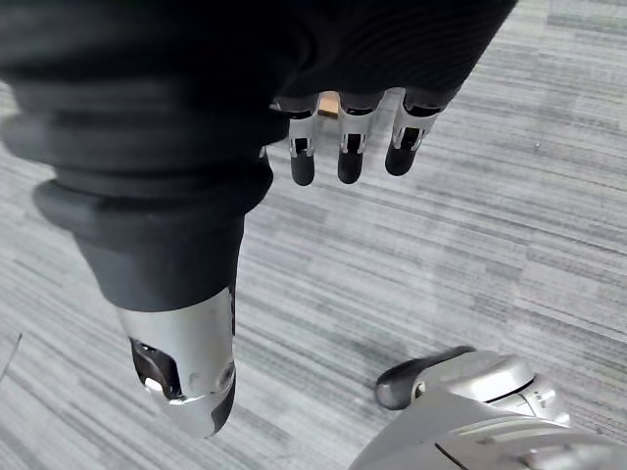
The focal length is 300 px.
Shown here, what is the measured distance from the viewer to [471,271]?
0.554m

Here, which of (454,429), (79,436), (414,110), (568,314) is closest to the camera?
(414,110)

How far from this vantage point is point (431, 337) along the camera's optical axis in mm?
536

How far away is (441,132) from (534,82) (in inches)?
8.59

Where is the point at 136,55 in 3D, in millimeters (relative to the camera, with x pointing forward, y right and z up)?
(36, -21, 23)

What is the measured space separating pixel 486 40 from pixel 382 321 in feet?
1.735

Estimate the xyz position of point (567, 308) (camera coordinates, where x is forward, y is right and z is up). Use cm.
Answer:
(51.8, 46.0, -11.0)

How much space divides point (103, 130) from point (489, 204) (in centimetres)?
66.6

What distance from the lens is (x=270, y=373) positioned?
58.7cm

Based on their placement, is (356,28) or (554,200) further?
(554,200)

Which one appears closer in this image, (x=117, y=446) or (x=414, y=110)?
(x=414, y=110)

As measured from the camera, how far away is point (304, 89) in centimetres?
7.3

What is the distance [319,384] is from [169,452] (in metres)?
0.344

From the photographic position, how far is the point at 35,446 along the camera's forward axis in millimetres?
677

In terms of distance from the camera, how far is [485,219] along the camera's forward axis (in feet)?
1.873

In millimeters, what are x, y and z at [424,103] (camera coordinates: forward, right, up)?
(120, 48, 58)

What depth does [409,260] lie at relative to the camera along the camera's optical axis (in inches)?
22.65

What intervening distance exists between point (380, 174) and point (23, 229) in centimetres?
100.9

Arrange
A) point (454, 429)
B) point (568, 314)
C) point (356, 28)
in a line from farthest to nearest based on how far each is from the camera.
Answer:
point (568, 314) → point (454, 429) → point (356, 28)

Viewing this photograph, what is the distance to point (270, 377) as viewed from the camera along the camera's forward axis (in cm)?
58.5

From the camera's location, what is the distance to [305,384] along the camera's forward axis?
0.565m

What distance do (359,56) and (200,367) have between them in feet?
0.257

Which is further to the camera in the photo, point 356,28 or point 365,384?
point 365,384
